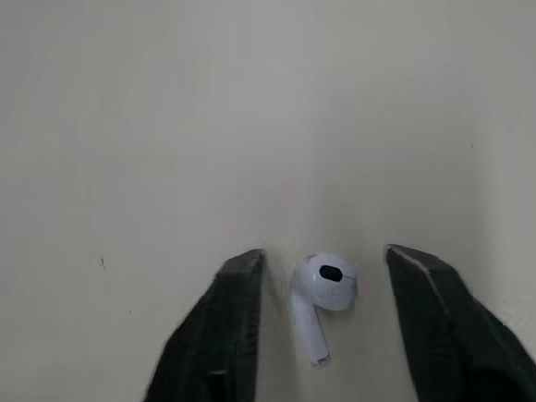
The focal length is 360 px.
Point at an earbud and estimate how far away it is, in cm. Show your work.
Position in the image: (325, 281)
Endpoints: (301, 340), (335, 256)
Size in the image = √((335 − 301)² + (340 − 256)²) = 91 px
Physical size ≈ 2.5 cm
Depth = focal length × physical size / size in the image = 360 × 2.5 / 91 = 9.9 cm
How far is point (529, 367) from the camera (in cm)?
6.2
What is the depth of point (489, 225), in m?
0.102
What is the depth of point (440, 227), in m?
0.101
